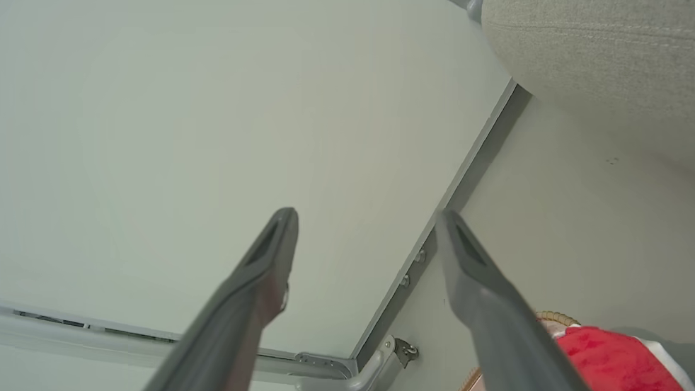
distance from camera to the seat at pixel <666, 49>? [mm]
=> approx. 188 mm
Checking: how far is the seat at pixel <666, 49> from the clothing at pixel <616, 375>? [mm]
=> approx. 265 mm
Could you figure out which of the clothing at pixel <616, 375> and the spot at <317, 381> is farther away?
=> the spot at <317, 381>
